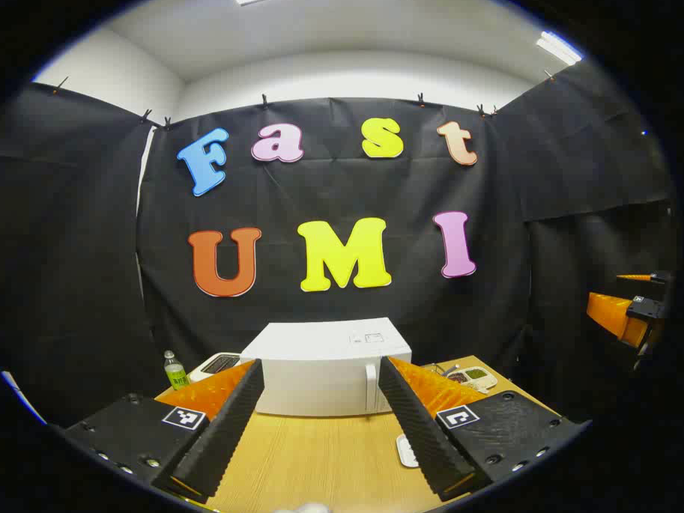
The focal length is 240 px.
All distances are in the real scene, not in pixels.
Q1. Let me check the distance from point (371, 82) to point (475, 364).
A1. about 148.3 centimeters

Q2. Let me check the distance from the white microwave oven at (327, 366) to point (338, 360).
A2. about 2.8 centimeters

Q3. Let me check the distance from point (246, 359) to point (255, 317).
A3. about 38.3 centimeters

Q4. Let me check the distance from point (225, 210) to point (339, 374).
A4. about 75.5 centimeters

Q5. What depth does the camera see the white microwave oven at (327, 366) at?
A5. about 46.3 centimeters

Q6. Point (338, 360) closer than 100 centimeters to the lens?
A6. yes

